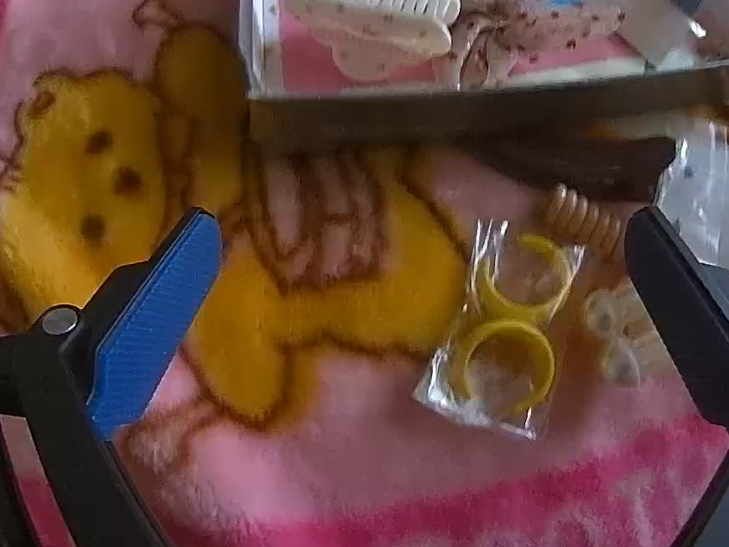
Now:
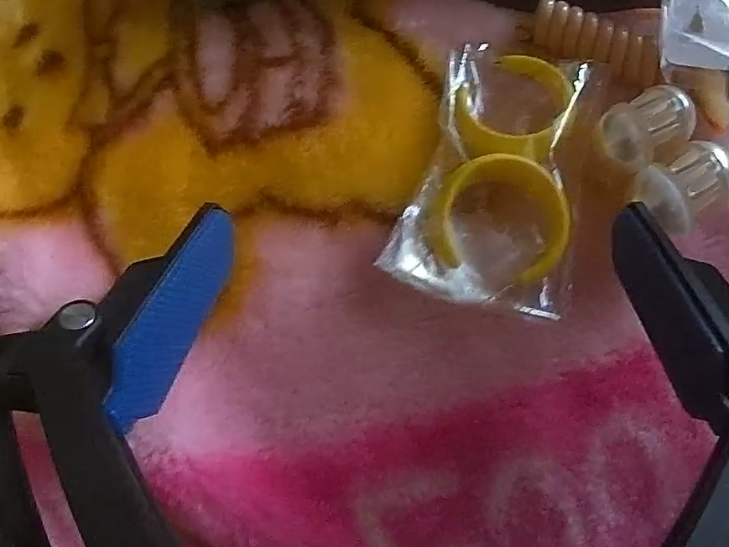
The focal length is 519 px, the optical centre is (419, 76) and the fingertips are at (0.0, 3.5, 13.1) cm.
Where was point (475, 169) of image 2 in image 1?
[490, 331]
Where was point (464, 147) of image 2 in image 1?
[482, 309]
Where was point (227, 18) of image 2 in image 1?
[292, 166]
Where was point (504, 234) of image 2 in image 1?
[506, 379]
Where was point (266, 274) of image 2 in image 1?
[324, 392]
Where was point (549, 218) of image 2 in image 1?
[540, 371]
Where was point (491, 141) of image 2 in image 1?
[503, 308]
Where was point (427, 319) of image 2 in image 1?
[442, 433]
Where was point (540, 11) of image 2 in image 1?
[554, 198]
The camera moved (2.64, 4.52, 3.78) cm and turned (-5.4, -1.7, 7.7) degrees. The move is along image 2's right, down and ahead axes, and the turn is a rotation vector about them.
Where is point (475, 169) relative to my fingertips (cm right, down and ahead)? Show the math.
Same point in image 1: (490, 331)
Lens distortion: too large to triangulate
Depth ≈ 13.6 cm
Right of the camera = (x − centre x) × depth ÷ focal length = (475 − 419) × 13.6 ÷ 519 = 1.5 cm
Down from the camera = (y − centre y) × depth ÷ focal length = (169 − 76) × 13.6 ÷ 519 = 2.4 cm
From the fingertips = (right, down, depth) − fingertips = (1.5, 2.4, 13.6) − (0.0, 3.5, 13.1) = (1.5, -1.1, 0.5) cm
Between the fingers? maybe
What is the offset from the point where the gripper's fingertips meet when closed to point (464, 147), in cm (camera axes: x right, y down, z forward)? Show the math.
Same point in image 1: (482, 309)
Lens distortion: too large to triangulate
Depth ≈ 14.5 cm
Right of the camera = (x − centre x) × depth ÷ focal length = (464 − 419) × 14.5 ÷ 519 = 1.3 cm
Down from the camera = (y − centre y) × depth ÷ focal length = (147 − 76) × 14.5 ÷ 519 = 2.0 cm
From the fingertips = (right, down, depth) − fingertips = (1.3, 2.0, 14.5) − (0.0, 3.5, 13.1) = (1.3, -1.5, 1.4) cm
Between the fingers? no
